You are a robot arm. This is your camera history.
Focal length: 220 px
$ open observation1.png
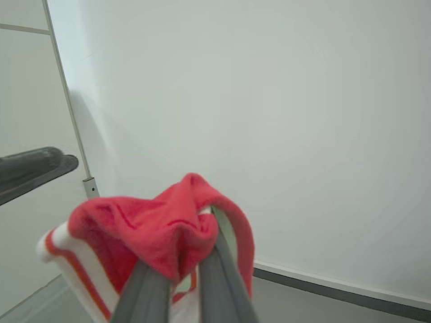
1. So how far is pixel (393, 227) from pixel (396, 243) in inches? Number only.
1.8
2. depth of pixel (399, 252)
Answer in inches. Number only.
22.3
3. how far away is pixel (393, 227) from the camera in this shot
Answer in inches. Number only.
21.9
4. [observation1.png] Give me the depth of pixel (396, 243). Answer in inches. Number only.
22.2
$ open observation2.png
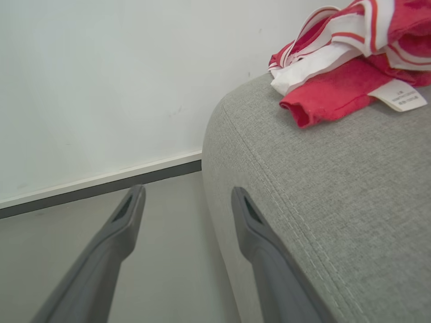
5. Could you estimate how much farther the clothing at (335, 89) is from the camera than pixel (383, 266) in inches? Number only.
3.3
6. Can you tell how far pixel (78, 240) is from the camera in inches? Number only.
20.2
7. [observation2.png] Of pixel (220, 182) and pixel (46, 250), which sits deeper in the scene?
pixel (46, 250)
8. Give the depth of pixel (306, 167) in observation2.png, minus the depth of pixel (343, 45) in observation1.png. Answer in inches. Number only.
-13.3
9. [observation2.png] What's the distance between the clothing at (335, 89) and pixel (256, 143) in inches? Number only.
2.9
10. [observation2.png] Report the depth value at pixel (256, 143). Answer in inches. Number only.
8.2
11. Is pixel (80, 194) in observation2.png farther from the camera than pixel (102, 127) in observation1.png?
No
